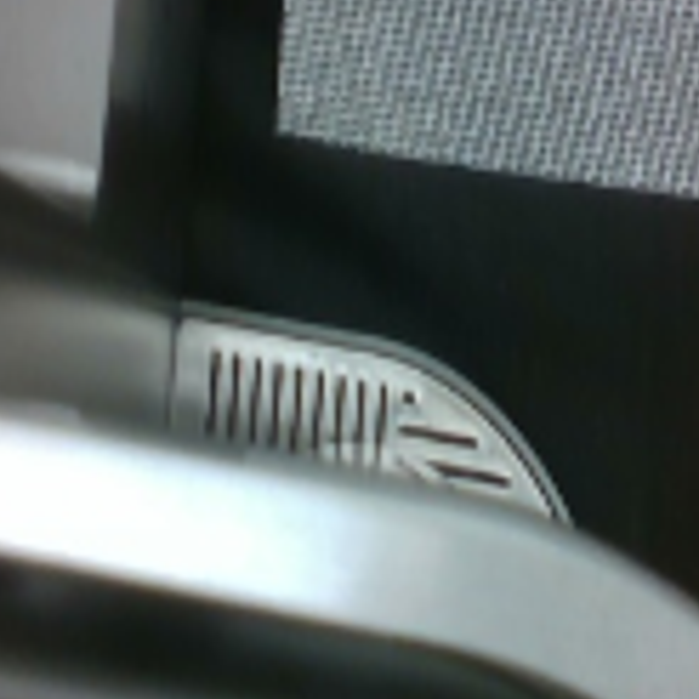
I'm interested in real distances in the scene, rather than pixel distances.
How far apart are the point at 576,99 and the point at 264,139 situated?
3.52 inches

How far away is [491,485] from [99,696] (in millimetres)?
272

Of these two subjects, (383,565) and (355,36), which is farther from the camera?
(355,36)

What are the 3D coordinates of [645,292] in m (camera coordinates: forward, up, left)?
(0.395, 0.011, -0.084)

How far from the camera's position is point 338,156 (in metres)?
0.395

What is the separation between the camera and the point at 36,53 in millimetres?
261

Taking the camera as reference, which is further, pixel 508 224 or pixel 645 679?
pixel 508 224

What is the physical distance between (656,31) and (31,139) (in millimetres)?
205

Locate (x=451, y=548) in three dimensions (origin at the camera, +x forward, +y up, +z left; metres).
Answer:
(0.105, -0.010, -0.008)

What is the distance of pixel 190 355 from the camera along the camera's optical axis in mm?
373

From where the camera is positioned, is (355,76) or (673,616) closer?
(673,616)

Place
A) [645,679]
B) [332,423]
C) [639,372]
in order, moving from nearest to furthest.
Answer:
[645,679], [332,423], [639,372]

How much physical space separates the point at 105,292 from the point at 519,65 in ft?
0.531

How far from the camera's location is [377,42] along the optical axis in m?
0.398

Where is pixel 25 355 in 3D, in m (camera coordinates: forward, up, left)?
(0.221, -0.001, 0.051)

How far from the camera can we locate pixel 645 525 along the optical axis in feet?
1.292

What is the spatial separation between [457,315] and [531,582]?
11.44 inches

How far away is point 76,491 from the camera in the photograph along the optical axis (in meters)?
0.106

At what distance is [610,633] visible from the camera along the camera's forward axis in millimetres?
105

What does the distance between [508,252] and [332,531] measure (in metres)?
0.295

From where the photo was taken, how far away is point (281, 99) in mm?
395

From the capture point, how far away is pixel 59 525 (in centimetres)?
10.6

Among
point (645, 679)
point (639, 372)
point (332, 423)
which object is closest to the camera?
point (645, 679)
